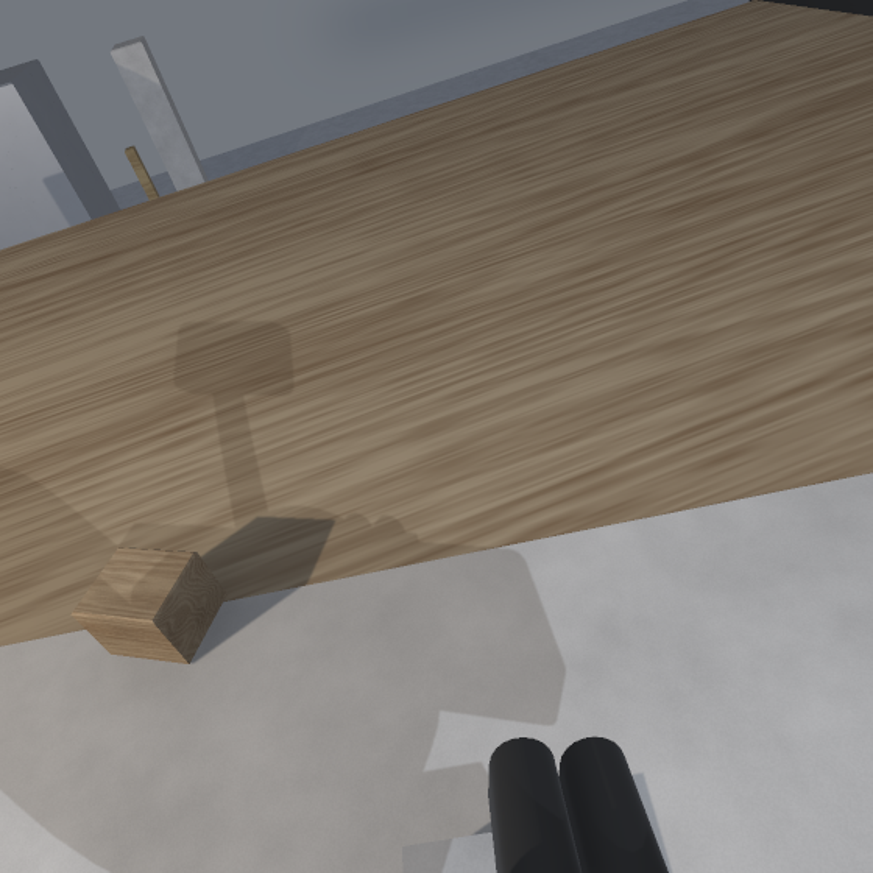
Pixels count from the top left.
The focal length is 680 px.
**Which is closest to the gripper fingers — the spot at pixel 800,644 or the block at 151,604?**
the spot at pixel 800,644

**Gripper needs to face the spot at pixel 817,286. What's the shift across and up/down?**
right by 214 millimeters, up by 65 millimeters

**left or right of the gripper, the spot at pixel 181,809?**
left

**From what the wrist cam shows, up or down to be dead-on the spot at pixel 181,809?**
down

